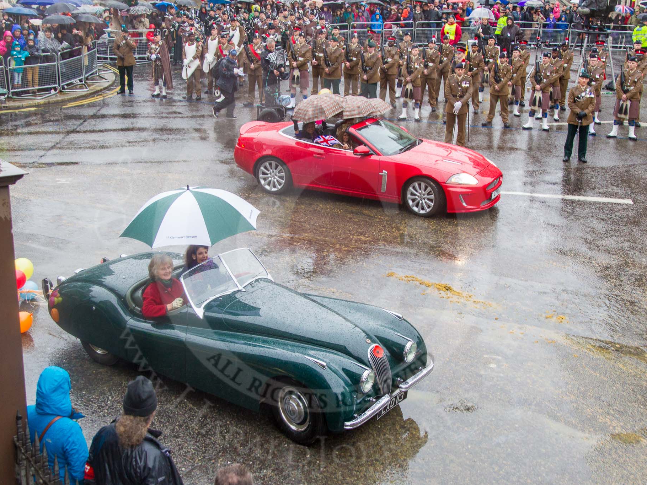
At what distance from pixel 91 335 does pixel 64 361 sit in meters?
0.58

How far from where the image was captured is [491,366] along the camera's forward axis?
6.74m

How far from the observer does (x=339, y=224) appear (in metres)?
10.7

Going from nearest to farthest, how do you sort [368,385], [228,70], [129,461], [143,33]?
1. [129,461]
2. [368,385]
3. [228,70]
4. [143,33]

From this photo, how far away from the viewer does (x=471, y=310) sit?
792 centimetres

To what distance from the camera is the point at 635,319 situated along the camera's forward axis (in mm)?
7775

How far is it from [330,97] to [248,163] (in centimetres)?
193

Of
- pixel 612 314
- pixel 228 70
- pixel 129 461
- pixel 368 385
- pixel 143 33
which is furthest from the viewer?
pixel 143 33

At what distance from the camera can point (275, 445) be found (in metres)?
5.57

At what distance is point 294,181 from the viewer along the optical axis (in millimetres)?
11702

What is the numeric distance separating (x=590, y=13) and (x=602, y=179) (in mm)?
20738

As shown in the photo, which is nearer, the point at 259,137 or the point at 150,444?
the point at 150,444

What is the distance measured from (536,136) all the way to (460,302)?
9315 millimetres

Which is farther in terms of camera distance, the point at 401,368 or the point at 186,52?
the point at 186,52

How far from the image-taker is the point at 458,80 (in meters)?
14.6

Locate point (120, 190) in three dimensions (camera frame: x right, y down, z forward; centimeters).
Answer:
(-357, -91, 1178)

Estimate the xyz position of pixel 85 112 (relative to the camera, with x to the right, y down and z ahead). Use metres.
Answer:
(-6.45, -3.54, 18.18)

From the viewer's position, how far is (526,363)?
6812 mm

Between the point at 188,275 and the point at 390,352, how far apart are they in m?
1.94

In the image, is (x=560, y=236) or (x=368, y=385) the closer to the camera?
(x=368, y=385)

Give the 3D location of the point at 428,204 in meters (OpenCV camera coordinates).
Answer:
(1.69, -0.62, 10.79)

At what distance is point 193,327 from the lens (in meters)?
5.97

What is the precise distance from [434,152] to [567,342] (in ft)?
15.7
